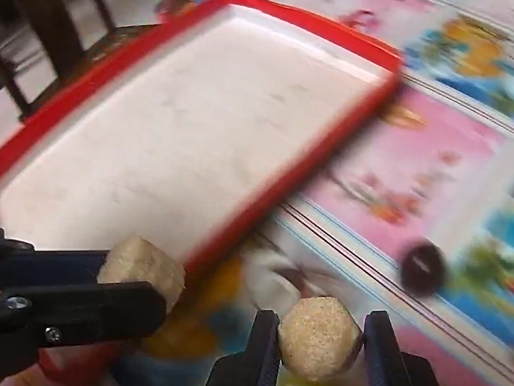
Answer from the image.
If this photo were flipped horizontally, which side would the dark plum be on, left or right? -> Left.
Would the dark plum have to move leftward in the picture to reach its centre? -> Yes.
